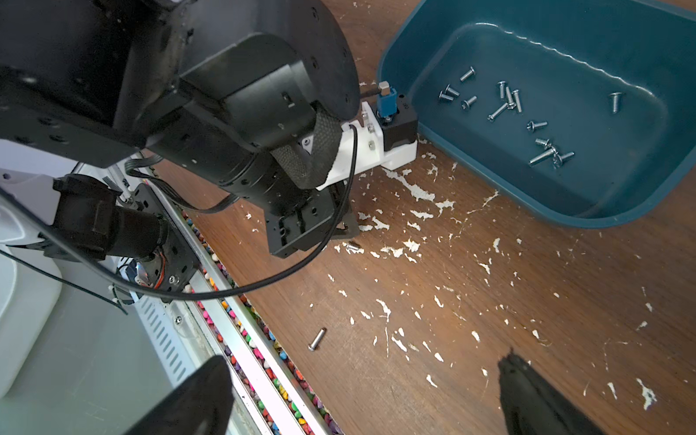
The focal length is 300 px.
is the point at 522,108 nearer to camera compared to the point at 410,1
yes
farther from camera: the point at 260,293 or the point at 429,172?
point at 260,293
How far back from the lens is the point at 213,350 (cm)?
37.3
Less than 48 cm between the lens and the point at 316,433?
yes
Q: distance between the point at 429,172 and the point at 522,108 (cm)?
10.5
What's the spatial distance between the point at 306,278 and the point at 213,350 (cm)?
14.7
